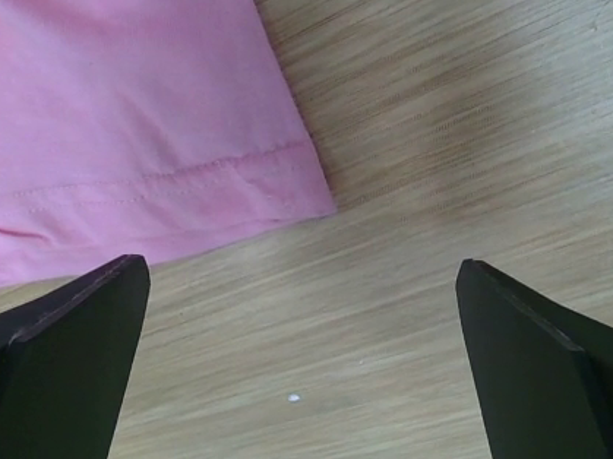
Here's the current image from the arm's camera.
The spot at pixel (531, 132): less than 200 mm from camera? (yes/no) yes
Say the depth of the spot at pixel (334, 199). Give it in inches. 6.7 in
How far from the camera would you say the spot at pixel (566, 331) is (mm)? 94 mm
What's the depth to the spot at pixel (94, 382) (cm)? 11.5 cm
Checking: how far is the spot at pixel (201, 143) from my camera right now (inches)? 6.7 in
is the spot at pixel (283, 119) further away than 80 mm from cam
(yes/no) yes
